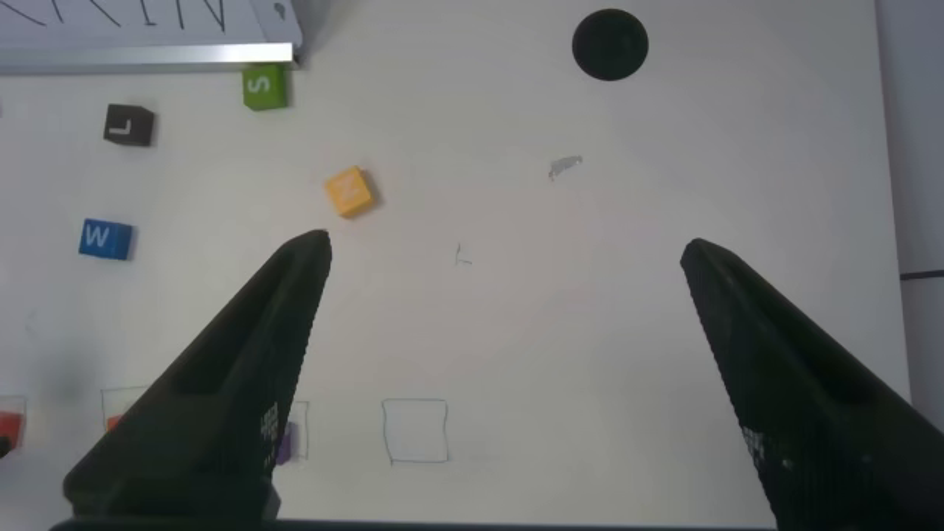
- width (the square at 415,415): 47 mm
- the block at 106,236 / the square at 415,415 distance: 284 mm
